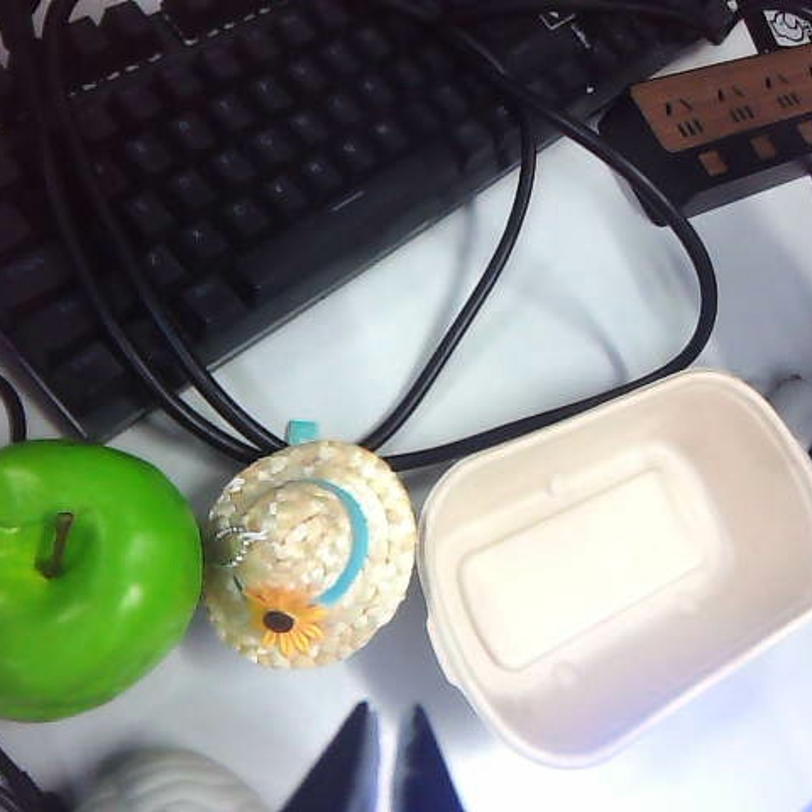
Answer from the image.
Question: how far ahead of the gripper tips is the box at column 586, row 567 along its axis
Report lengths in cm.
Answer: 19.6cm

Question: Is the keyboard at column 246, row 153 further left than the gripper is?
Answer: yes

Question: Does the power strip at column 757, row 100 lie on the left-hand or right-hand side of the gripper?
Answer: right

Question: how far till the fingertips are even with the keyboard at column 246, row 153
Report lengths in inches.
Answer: 9.8in

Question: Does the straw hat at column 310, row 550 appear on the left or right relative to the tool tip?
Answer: left

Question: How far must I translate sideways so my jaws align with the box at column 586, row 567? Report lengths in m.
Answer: 0.061m to the right

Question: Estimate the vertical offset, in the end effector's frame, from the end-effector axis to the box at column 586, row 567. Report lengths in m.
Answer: 0.145m down

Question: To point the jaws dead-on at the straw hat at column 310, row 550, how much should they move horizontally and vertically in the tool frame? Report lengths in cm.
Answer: 3.9cm to the left, then 7.1cm down

